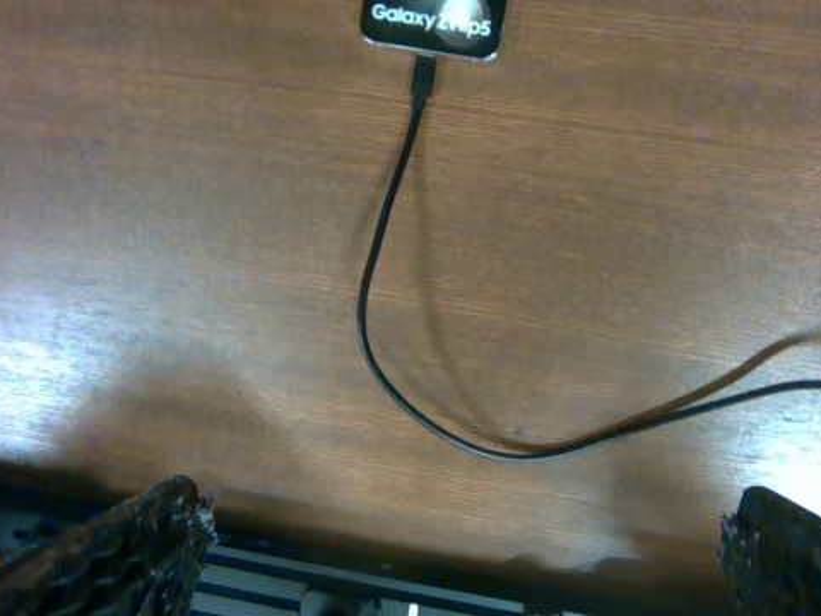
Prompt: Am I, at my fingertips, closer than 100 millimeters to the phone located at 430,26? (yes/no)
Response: no

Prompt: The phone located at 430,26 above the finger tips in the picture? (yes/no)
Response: yes

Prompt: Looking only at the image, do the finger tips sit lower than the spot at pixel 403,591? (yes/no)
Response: no

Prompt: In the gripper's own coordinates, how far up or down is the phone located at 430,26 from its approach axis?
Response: up by 83 millimeters

